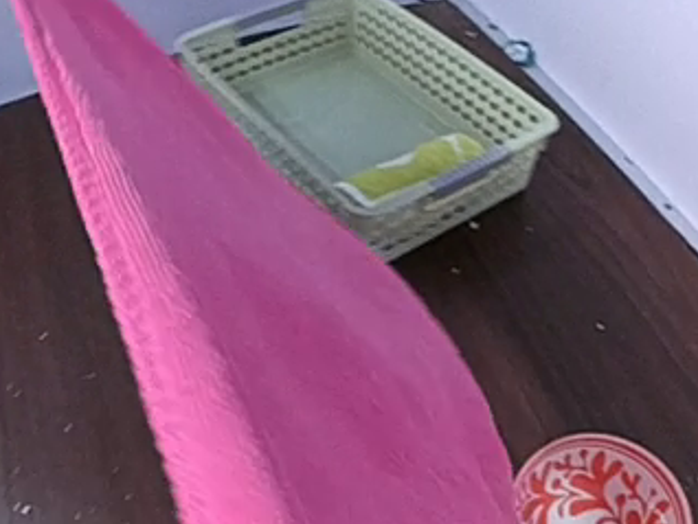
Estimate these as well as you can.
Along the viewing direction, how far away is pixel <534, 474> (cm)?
approximately 42.1 cm

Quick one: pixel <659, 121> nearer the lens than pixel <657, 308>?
no

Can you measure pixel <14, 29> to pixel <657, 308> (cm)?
approximately 71.8 cm

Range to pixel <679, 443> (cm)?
approximately 48.6 cm

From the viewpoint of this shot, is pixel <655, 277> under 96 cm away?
yes

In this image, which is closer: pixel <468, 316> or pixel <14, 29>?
pixel <468, 316>

